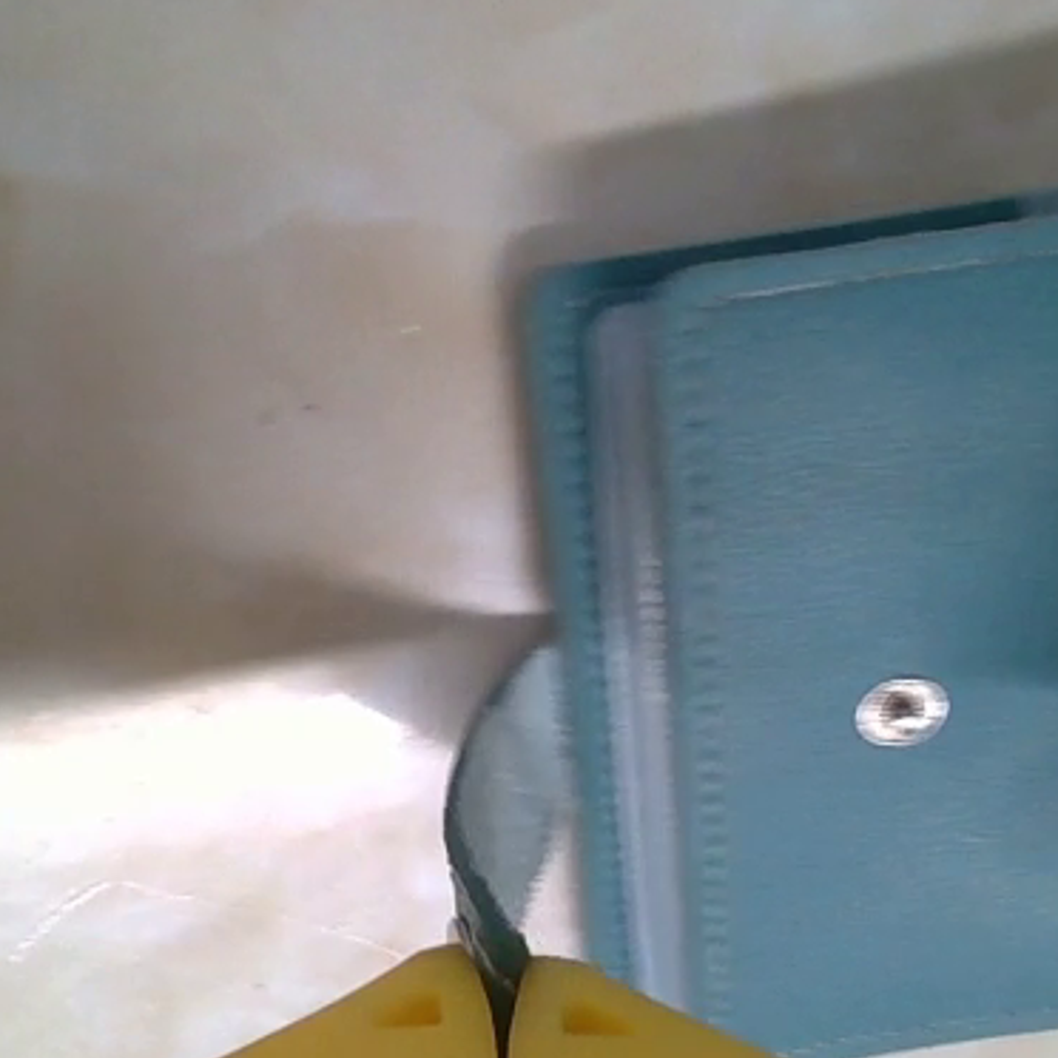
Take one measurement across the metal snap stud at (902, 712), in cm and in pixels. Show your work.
Physical size ≈ 1.1 cm
Endpoints: (854, 712), (948, 712)
Apparent size = 948 − 854 = 94 px
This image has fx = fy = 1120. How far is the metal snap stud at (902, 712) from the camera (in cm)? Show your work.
Depth = focal length × physical size / apparent size = 1120 × 1.1 / 94 = 13.1 cm
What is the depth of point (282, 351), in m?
0.11
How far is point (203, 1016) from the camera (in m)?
0.14
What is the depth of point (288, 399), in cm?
11.3
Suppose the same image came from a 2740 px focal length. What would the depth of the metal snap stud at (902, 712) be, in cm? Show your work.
Depth = focal length × physical size / apparent size = 2740 × 1.1 / 94 = 32.1 cm
